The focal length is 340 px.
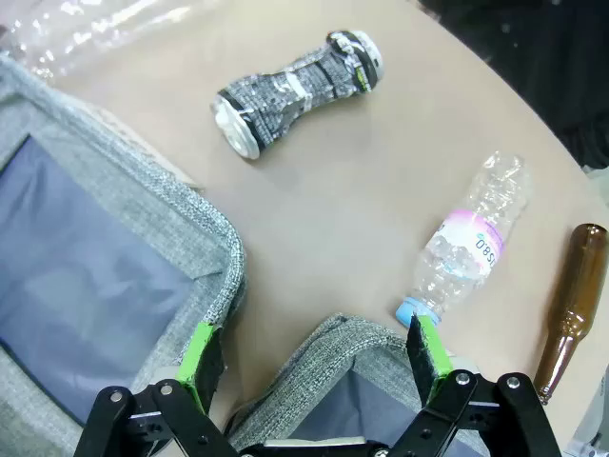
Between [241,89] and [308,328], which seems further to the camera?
[308,328]

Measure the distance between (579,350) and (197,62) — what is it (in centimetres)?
50.2

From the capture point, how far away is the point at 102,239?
0.774 ft

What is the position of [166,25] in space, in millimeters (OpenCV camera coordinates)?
(-134, -202, 272)

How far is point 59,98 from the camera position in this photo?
17.4 cm

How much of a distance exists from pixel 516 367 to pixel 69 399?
1.322 ft

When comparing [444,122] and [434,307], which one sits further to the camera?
[444,122]

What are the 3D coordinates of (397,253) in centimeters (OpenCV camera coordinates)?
(7.4, 1.5, 27.3)

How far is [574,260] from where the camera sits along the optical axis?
0.925 ft

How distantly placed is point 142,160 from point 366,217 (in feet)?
0.571

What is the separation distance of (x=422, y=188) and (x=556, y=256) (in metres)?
0.178

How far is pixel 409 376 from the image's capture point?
0.810ft

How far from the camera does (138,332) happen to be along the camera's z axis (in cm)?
23.2

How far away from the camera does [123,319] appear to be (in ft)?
0.761

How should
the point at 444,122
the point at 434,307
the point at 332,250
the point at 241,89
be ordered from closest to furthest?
the point at 241,89 → the point at 434,307 → the point at 332,250 → the point at 444,122

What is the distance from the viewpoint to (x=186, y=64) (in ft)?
0.885

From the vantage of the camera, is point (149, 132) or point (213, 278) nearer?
point (213, 278)

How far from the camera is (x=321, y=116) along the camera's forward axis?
280mm

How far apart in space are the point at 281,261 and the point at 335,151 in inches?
3.90

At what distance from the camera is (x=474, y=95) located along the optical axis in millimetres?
308

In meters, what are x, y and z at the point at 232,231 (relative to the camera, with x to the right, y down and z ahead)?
(-0.035, -0.002, 0.165)

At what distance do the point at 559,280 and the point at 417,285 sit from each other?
0.184 metres

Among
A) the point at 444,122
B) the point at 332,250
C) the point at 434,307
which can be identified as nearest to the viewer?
the point at 434,307
